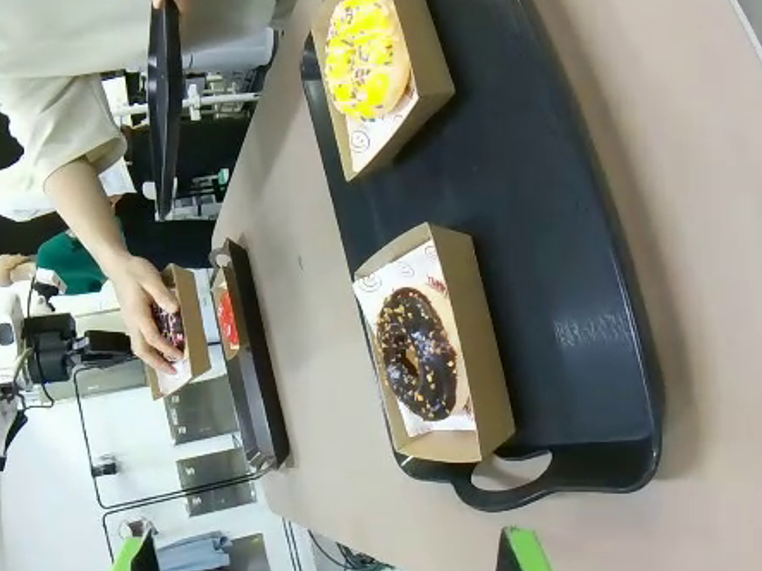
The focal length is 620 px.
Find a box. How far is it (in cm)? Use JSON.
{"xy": [425, 54], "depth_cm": 33.6}
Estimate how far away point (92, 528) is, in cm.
410.0
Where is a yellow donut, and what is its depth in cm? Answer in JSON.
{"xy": [368, 71], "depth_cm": 37.9}
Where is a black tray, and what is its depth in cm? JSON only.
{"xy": [497, 169], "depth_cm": 33.5}
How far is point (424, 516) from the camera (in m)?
0.538
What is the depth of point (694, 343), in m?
0.234
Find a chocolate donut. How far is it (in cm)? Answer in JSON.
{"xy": [418, 351], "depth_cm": 40.7}
